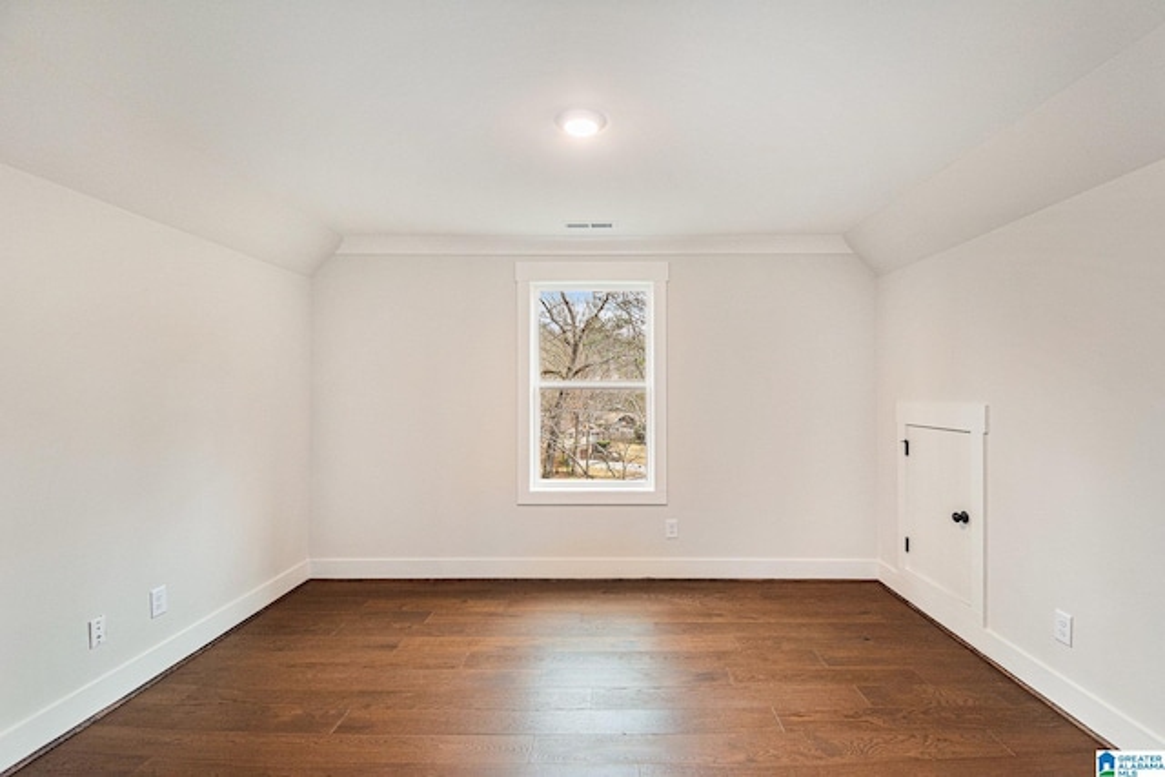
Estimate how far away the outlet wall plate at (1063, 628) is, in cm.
232.0
